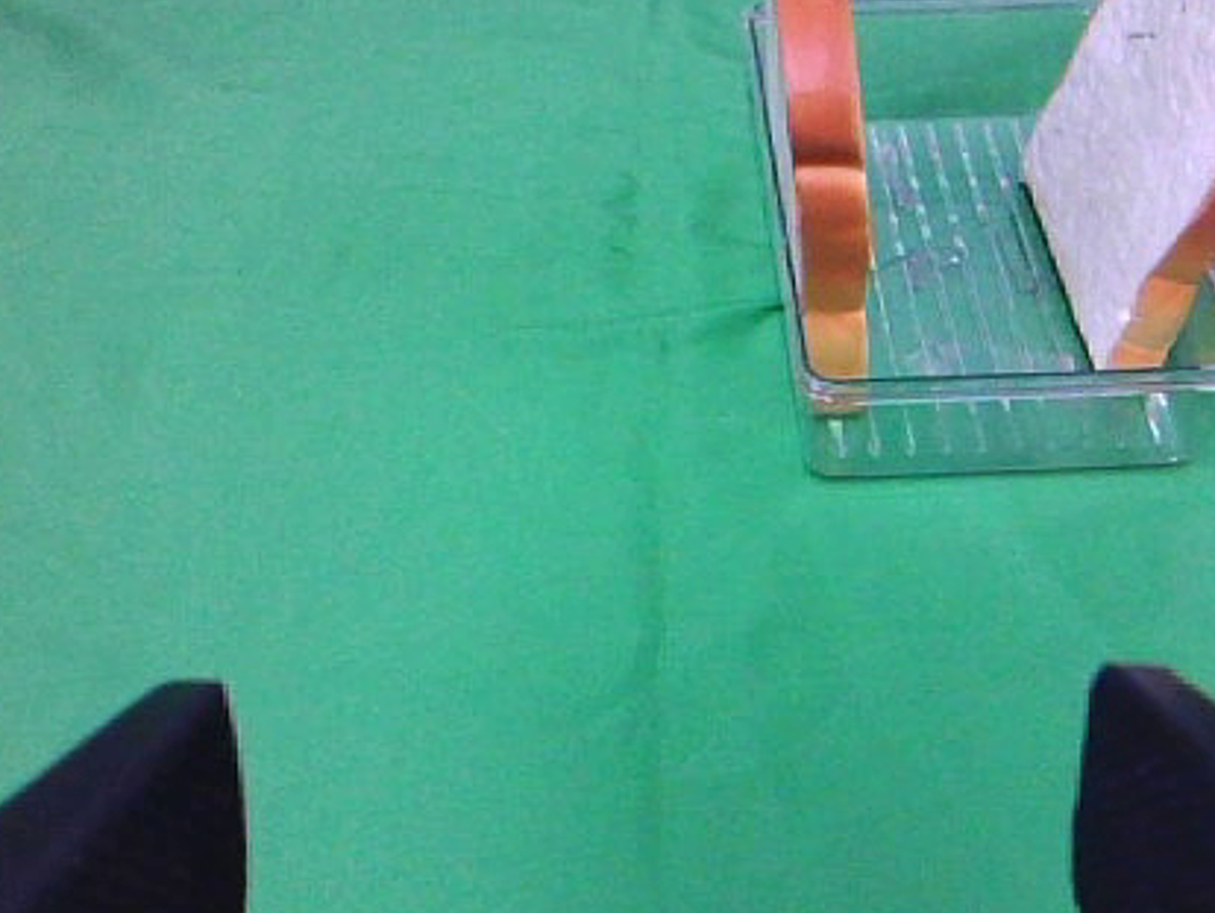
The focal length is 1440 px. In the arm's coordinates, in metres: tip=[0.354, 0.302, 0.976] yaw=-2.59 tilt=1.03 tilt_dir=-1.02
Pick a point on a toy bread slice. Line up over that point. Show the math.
Toy bread slice: pixel (1166, 127)
Going straight down, the gripper lands: below the image
Error right in the image ~ 0.154 m
Error up in the image ~ 0.277 m
Image right, in the arm's axes = (cos(yaw), sin(yaw)) = (cos(-2.59), sin(-2.59)) = (-0.852, -0.524)
Image up, in the arm's axes = (-sin(yaw), cos(yaw)) = (0.524, -0.852)
Move = error right * image right + error up * image up = 0.154 * (-0.852, -0.524) + 0.277 * (0.524, -0.852) = (0.014, -0.317) m
Goal = tip + move = (0.354, 0.302) + (0.014, -0.317) = (0.368, -0.015) m
Distance to move = sqrt(0.014**2 + (-0.317)**2) = 0.317 m
Lined up already (within 0.02 m)? 0.317 >= 0.02, so no
